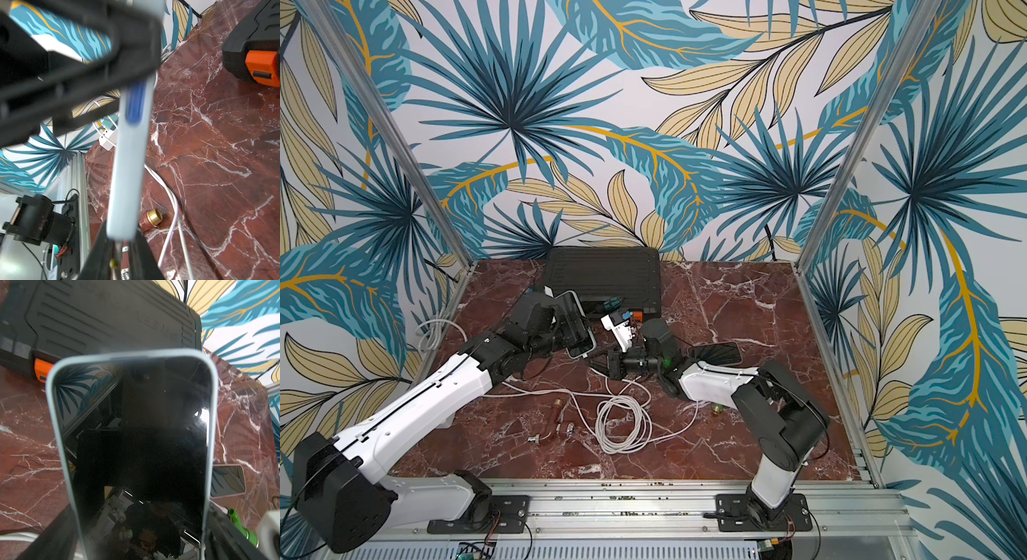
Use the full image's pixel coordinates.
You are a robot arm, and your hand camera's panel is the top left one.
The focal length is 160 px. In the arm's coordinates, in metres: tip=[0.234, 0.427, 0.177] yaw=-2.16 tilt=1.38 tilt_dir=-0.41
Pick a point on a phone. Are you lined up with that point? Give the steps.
Phone: at (129, 157)
Going straight down, the gripper lands at: (219, 275)
Error right in the image ≈ 0.044 m, ignoring height (the point only appears left of the landing spot because of the viewpoint)
Error up in the image ≈ -0.002 m
Image right, in the arm's axes = (cos(yaw), sin(yaw)) = (cos(-2.16), sin(-2.16)) = (-0.556, -0.831)
Image up, in the arm's axes = (-sin(yaw), cos(yaw)) = (0.831, -0.556)
Move = error right · image right + error up · image up = 0.044 · (-0.556, -0.831) + (-0.002) · (0.831, -0.556) = (-0.026, -0.035) m
Target = tip + move = (0.234, 0.427) + (-0.026, -0.035) = (0.208, 0.392) m
Distance to move = √((-0.026)² + (-0.035)²) = 0.044 m
Lined up (within 0.02 m)? 0.044 ≥ 0.02, so no
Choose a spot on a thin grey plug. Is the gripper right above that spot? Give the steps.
Thin grey plug: at (118, 249)
Going straight down, the gripper lands at: (219, 275)
Error right in the image ≈ 0.011 m, ignoring height (the point only appears left of the landing spot because of the viewpoint)
Error up in the image ≈ -0.015 m, ignoring height (the point only appears above the landing spot because of the viewpoint)
Image right, in the arm's axes = (cos(yaw), sin(yaw)) = (cos(-2.16), sin(-2.16)) = (-0.556, -0.831)
Image up, in the arm's axes = (-sin(yaw), cos(yaw)) = (0.831, -0.556)
Move = error right · image right + error up · image up = 0.011 · (-0.556, -0.831) + (-0.015) · (0.831, -0.556) = (-0.019, -0.001) m
Target = tip + move = (0.234, 0.427) + (-0.019, -0.001) = (0.215, 0.426) m
Distance to move = √((-0.019)² + (-0.001)²) = 0.019 m
Lined up (within 0.02 m)? 0.019 < 0.02, so yes
